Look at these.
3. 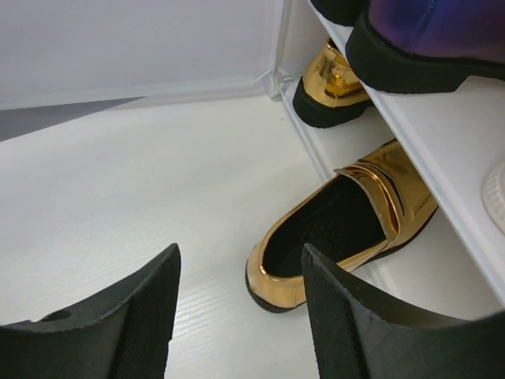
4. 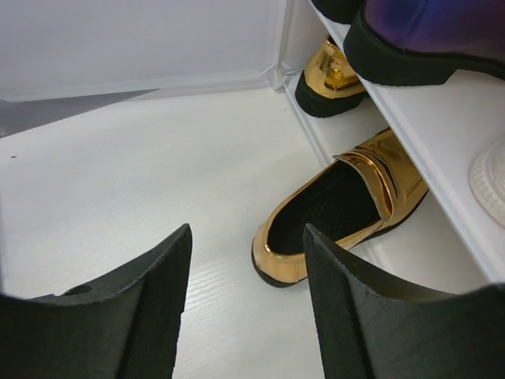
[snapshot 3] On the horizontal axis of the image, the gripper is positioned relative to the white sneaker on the left.
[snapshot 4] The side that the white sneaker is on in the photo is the right.
